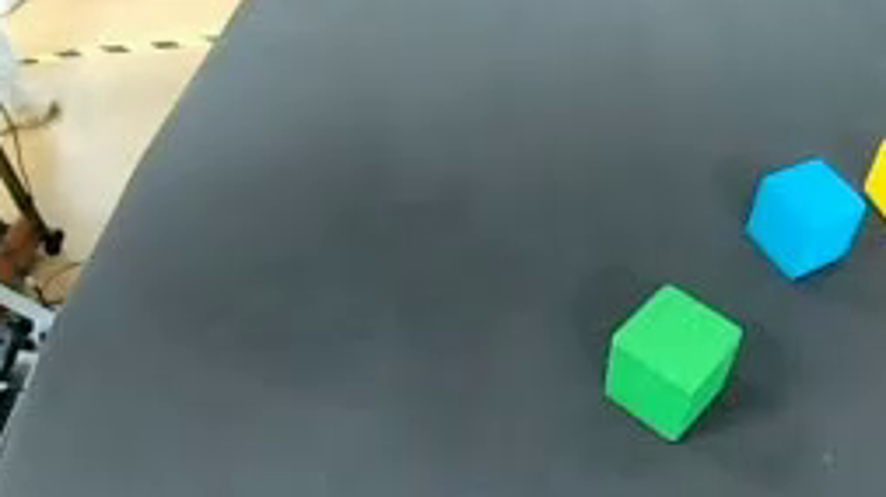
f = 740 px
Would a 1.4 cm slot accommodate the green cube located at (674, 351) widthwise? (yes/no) No
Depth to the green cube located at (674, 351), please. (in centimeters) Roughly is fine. About 22 cm.
